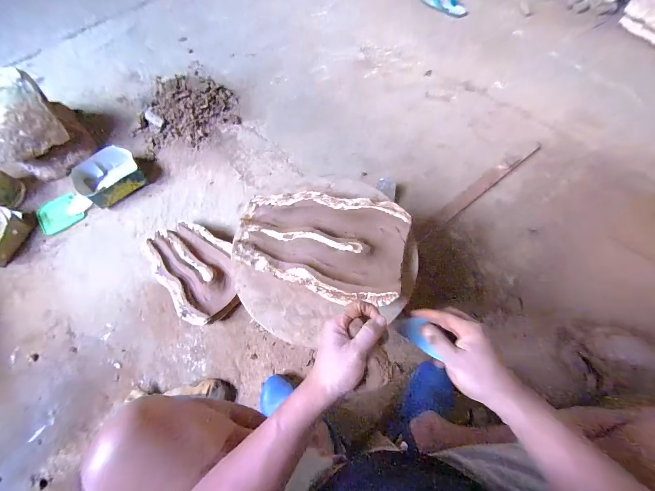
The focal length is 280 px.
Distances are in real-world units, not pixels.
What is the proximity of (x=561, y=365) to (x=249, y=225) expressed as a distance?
782 mm

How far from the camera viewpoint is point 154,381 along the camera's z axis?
74.9 cm

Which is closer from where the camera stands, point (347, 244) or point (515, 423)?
point (515, 423)

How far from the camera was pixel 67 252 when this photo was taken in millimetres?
914

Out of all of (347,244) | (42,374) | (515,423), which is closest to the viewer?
(515,423)

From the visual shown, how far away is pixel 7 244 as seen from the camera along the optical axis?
35.05 inches

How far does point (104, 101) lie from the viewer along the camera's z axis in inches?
47.52

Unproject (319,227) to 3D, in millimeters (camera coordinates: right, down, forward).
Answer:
(-17, -39, 587)

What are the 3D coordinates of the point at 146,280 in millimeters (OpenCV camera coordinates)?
(-565, 109, 863)

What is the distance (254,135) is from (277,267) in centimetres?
77.2

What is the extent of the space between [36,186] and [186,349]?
2.732 feet

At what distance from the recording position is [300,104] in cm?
126.5

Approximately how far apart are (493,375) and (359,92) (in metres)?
1.283

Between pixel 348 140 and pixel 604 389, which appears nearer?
pixel 604 389

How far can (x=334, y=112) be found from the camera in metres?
1.245

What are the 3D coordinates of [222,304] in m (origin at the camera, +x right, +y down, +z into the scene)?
(-0.298, 0.167, 0.784)

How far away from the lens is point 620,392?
20.93 inches

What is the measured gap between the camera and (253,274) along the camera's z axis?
0.573m

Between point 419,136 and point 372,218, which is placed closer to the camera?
point 372,218

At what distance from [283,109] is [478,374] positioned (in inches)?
48.96

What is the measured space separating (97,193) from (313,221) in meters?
0.840

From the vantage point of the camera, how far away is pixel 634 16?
123.6 cm

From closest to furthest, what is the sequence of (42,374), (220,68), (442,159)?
(42,374) < (442,159) < (220,68)
